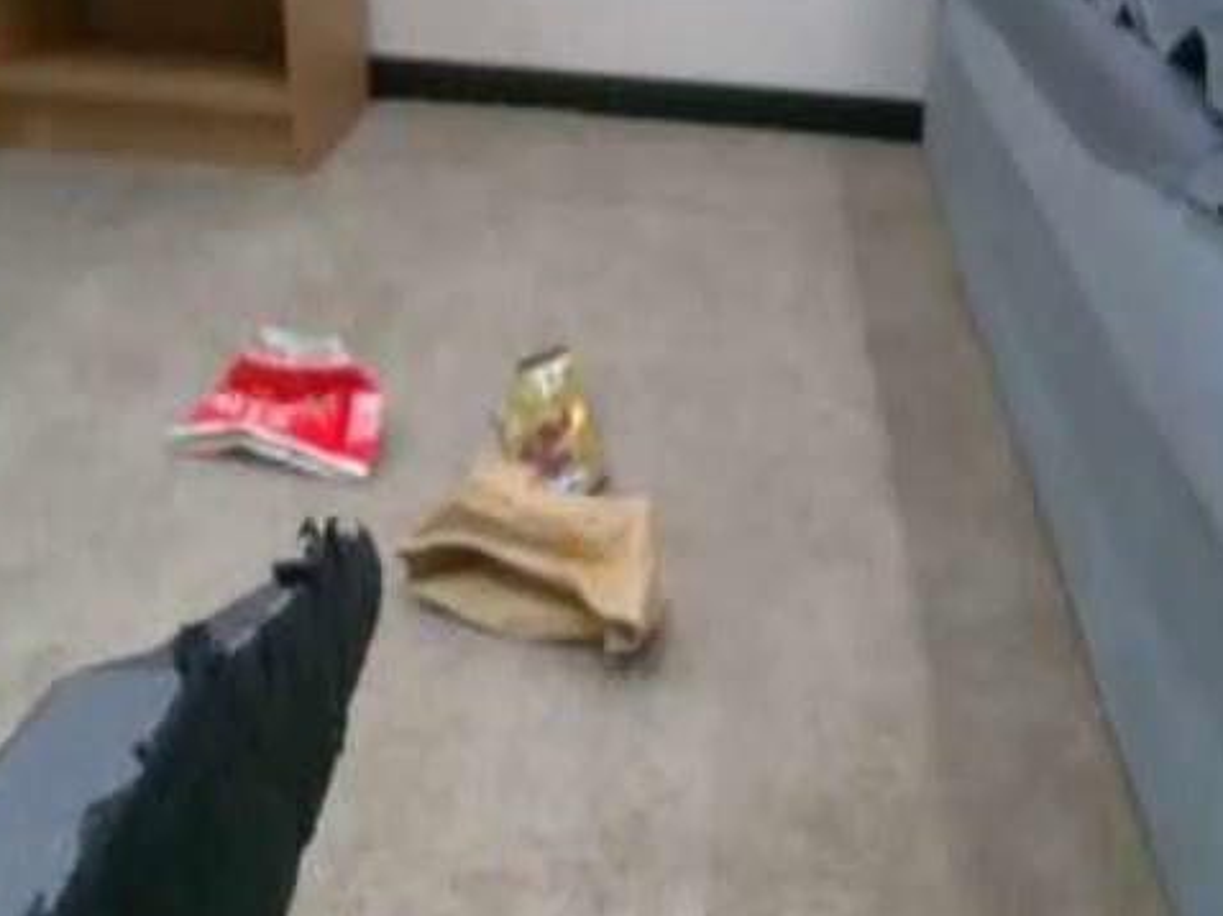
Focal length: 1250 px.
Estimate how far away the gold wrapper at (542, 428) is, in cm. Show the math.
Physical size: about 8.0 cm
Edge pixels: (499, 441), (593, 415)
Size in pixels = sqrt((593 - 499)^2 + (441 - 415)^2) = 98 px
Depth = focal length * physical size / size in pixels = 1250 * 8.0 / 98 = 102.0 cm
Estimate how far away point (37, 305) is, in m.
1.173
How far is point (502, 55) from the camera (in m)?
1.805
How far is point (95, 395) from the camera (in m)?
1.054
